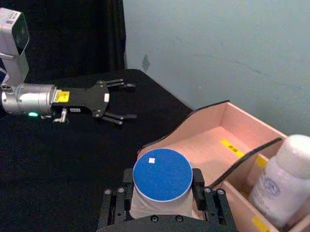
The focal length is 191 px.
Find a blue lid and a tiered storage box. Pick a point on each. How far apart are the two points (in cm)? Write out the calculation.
Blue lid: at (161, 175), depth: about 14.7 cm
Tiered storage box: at (213, 140), depth: about 34.2 cm
Gap across the image: about 10.1 cm
Depth gap = 34.2 - 14.7 = 19.5 cm
Straight-line distance = sqrt(gap across the image^2 + depth gap^2) = sqrt(10.1^2 + 19.5^2) = 22.0 cm
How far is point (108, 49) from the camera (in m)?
0.911
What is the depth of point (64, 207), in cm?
31.5
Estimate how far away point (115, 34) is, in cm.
89.4
